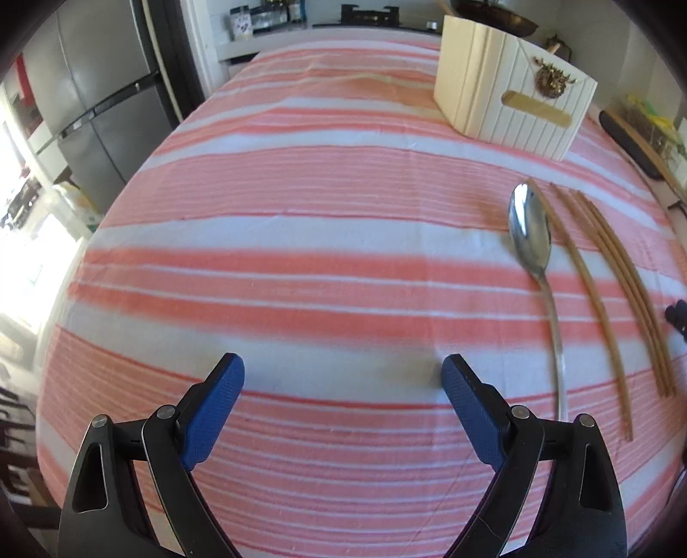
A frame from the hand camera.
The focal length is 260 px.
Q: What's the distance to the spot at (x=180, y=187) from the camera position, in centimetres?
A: 18.7 cm
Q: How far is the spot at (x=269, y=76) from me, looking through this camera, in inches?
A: 13.1 in
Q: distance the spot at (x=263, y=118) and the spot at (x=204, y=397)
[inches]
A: 10.6 in
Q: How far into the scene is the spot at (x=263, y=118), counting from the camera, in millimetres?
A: 234 mm
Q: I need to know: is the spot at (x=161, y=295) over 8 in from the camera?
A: no
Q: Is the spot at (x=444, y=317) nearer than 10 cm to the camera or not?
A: no
